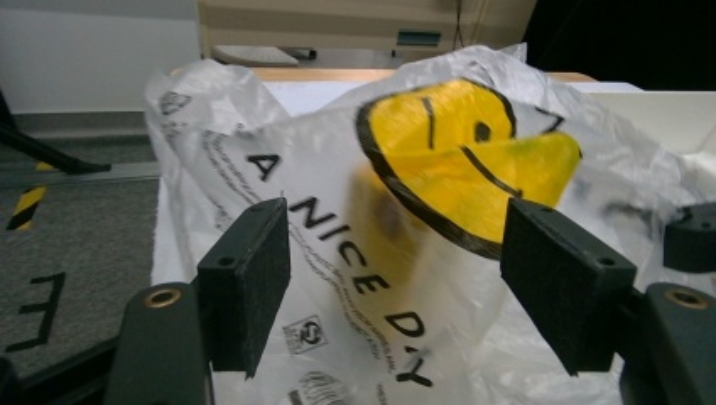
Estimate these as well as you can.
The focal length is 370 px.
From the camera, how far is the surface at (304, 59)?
2148 millimeters
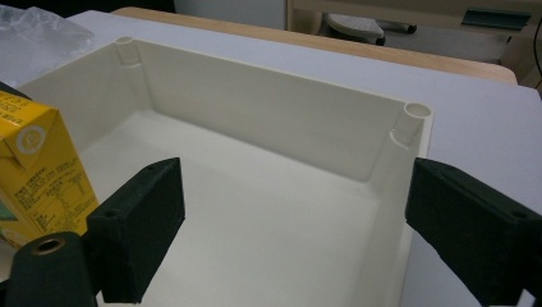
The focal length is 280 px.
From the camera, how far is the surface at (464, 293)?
175 millimeters
